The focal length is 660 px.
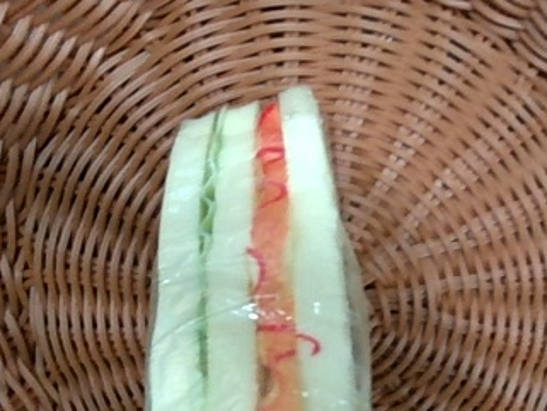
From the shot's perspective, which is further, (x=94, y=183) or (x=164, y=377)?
(x=94, y=183)

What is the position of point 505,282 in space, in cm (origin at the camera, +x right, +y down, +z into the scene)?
(8.1, 2.7, 22.3)

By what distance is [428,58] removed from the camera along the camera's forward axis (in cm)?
22.2

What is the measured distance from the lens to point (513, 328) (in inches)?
8.82

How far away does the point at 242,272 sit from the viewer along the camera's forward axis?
172mm

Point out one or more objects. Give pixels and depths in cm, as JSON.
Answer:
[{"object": "sandwich", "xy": [256, 372], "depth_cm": 15.5}]

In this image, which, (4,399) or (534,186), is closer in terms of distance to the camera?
(534,186)

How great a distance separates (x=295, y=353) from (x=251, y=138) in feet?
0.230

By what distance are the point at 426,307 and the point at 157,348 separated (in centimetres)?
10.5

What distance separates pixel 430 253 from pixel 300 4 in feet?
0.312

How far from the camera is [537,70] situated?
0.218m

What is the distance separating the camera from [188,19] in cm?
23.0

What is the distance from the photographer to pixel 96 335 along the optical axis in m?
0.249

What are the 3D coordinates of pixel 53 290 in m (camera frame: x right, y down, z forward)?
(-0.079, 0.031, 0.249)

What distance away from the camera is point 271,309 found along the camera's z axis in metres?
0.164

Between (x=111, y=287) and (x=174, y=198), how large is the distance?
0.217 ft

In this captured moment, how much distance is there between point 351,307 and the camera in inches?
6.75

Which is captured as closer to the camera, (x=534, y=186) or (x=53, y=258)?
(x=534, y=186)
